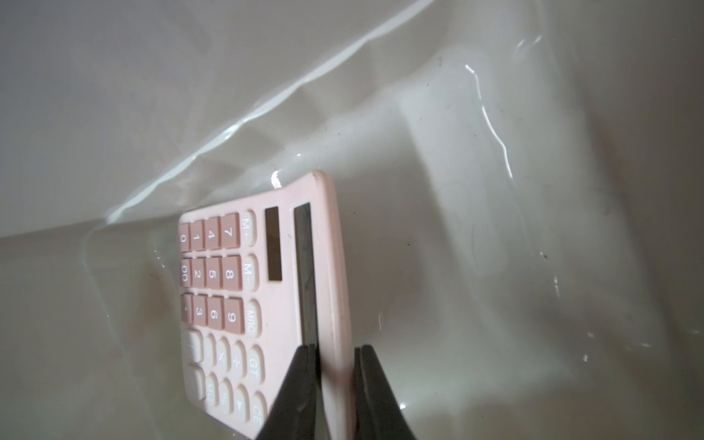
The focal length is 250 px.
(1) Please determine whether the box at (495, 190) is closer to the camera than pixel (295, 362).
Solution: No
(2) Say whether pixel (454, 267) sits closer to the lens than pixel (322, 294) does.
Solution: No
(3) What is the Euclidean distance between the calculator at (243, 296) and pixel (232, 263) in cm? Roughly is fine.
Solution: 2 cm
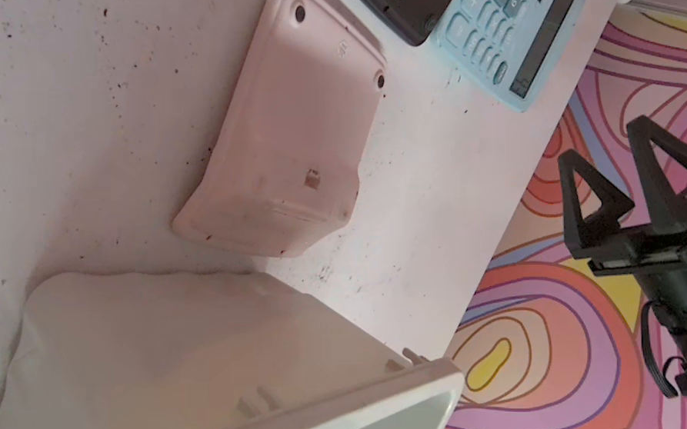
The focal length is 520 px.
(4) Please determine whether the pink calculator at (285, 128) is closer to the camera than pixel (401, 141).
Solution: Yes
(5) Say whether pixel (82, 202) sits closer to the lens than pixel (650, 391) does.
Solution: Yes
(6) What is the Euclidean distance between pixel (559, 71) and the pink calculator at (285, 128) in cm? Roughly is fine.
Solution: 45 cm
